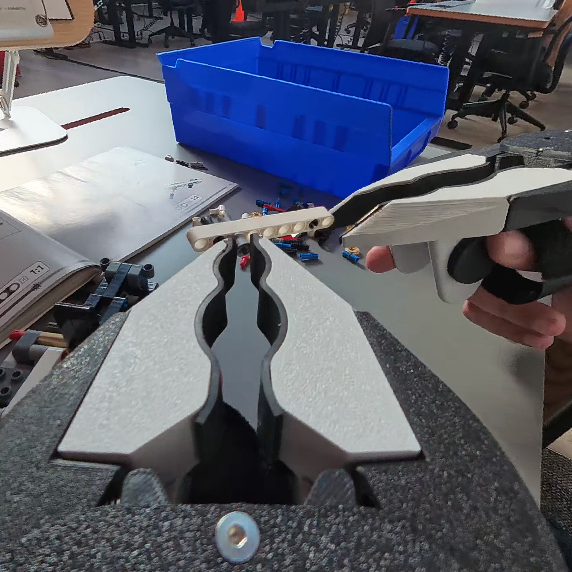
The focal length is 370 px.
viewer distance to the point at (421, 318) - 0.279 metres
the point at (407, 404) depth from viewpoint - 0.077 metres
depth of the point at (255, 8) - 2.914 metres
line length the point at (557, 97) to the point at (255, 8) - 3.080 metres
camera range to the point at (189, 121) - 0.443 metres
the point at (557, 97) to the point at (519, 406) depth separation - 3.704 metres
